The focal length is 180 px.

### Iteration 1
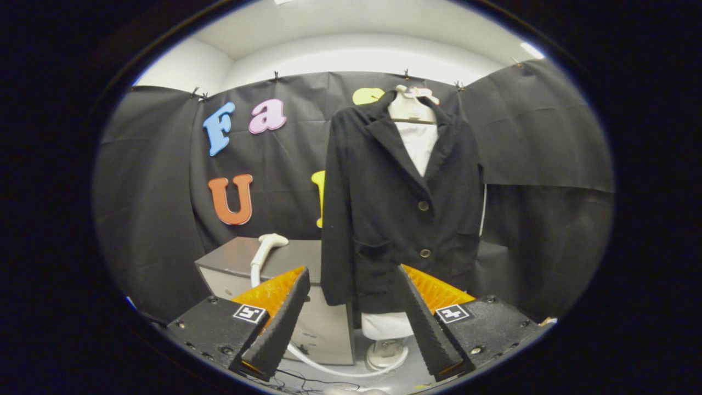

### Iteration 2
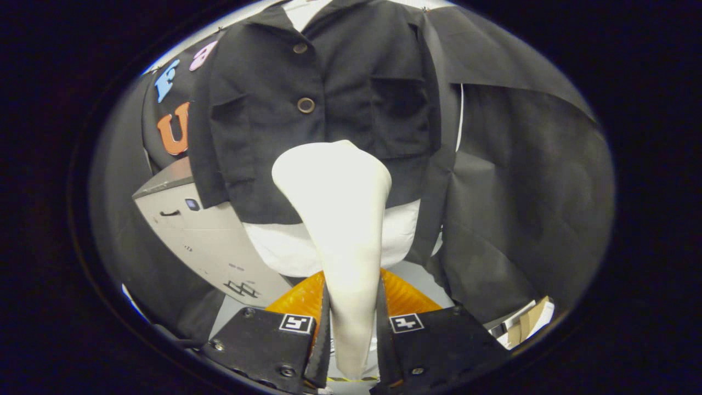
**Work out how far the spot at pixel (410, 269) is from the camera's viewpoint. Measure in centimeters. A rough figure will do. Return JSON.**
{"estimate_cm": 112}

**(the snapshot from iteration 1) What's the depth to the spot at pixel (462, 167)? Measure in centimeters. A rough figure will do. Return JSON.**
{"estimate_cm": 39}

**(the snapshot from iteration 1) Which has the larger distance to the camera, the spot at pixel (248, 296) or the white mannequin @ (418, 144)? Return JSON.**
{"estimate": "white mannequin @ (418, 144)"}

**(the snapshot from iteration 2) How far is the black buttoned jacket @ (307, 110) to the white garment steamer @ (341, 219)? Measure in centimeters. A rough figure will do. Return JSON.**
{"estimate_cm": 18}

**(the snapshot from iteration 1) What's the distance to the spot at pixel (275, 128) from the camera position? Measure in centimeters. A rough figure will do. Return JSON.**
{"estimate_cm": 78}

